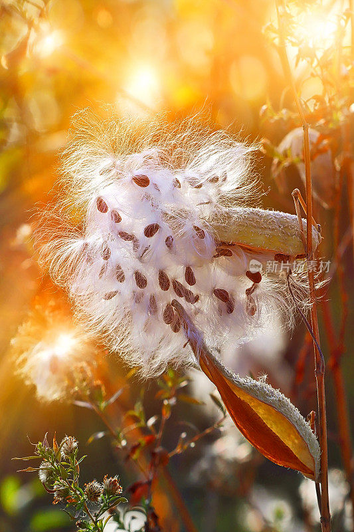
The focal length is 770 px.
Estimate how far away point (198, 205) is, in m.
0.30
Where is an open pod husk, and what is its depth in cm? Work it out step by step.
Pixel: (260, 411)
Endpoints: (172, 302), (318, 475)
Size in the image = √((318 − 172)² + (475 − 302)²) = 226 px
Physical size ≈ 8.1 cm
Depth = focal length × physical size / size in the image = 770 × 8.1 / 226 = 27.6 cm
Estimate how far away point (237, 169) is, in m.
0.32
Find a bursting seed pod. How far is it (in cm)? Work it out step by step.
Pixel: (168, 240)
Endpoints: (66, 148), (265, 326)
Size in the image = √((265 − 66)² + (326 − 148)²) = 267 px
Physical size ≈ 10.6 cm
Depth = focal length × physical size / size in the image = 770 × 10.6 / 267 = 30.6 cm
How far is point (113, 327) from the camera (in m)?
0.32
